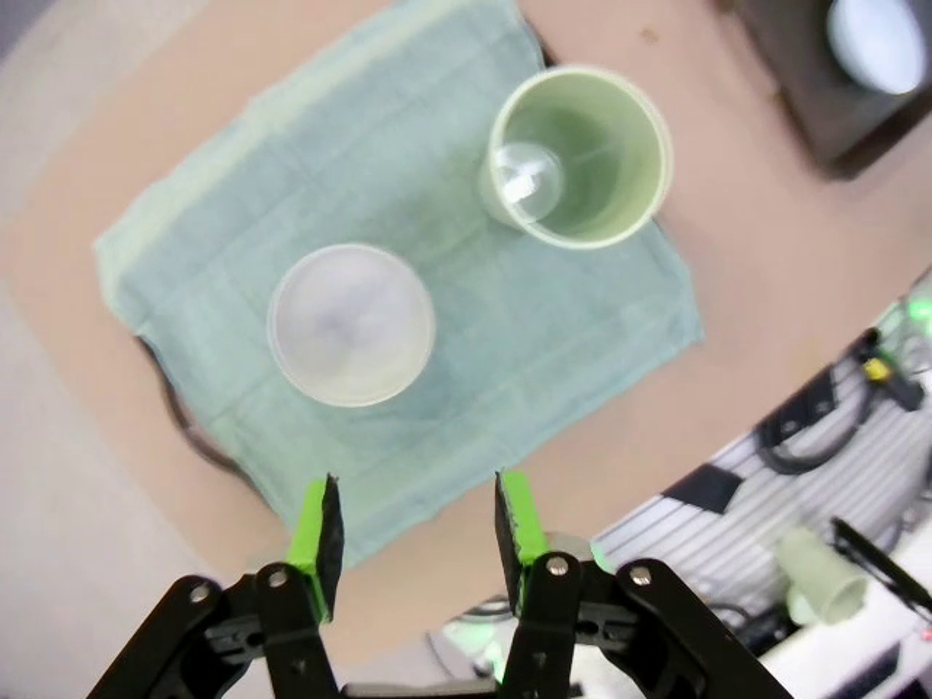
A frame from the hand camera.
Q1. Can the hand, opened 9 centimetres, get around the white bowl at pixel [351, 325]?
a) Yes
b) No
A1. b

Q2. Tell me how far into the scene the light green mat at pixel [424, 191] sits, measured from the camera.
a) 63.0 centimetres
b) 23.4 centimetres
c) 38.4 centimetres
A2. c

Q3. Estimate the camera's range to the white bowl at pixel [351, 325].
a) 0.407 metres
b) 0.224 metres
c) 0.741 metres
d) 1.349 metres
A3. a

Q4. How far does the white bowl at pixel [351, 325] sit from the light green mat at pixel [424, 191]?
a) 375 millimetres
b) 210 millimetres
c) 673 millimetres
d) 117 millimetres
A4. d

